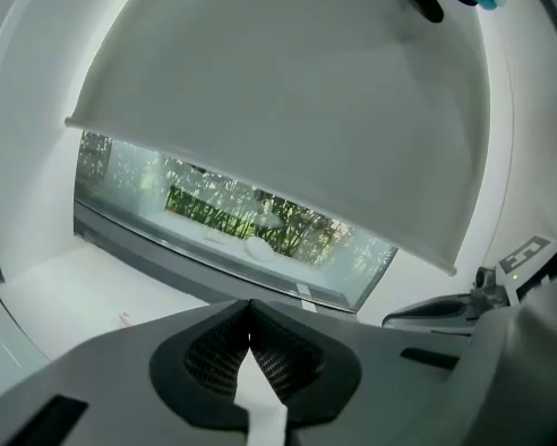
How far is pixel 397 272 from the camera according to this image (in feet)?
1.64

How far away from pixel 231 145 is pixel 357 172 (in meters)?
0.18

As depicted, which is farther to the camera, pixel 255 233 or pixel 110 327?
pixel 255 233

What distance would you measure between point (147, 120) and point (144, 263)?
31.4cm

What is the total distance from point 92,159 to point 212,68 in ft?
2.25

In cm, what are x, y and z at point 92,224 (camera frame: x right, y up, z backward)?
(-49.0, -0.8, -29.7)

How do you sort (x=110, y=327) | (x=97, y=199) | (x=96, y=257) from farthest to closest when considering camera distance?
(x=97, y=199) → (x=96, y=257) → (x=110, y=327)

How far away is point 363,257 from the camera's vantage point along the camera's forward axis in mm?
583

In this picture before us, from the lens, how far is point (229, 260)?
0.48 m

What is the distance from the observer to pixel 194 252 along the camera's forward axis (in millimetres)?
433

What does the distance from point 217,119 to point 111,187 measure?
0.59m

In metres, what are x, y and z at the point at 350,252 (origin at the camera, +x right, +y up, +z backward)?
(0.253, -0.104, -0.591)

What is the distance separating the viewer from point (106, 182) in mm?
443

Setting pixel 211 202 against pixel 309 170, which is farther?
pixel 211 202

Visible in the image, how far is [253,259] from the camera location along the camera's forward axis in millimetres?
543

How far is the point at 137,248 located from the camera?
0.33 meters

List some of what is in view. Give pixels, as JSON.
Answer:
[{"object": "dark-framed window", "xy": [228, 219]}]

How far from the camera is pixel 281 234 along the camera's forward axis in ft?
1.86
